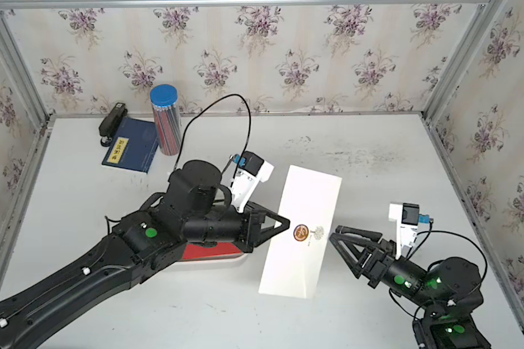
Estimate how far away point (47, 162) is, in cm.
112.3
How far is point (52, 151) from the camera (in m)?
1.153
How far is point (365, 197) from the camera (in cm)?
110.7
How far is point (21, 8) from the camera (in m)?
1.003
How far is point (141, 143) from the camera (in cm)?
115.6
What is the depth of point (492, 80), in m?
1.020
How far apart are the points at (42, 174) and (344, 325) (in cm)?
84.9
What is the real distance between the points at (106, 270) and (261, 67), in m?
0.808
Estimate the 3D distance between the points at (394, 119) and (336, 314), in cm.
66.0
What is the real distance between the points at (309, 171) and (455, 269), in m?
0.257
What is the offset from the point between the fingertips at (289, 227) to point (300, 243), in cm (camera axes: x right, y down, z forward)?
2.2, 3.0, 1.7
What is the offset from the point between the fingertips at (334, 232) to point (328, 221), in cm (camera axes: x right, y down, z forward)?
-1.8, -2.3, -2.9
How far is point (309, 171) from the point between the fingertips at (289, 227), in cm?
10.1
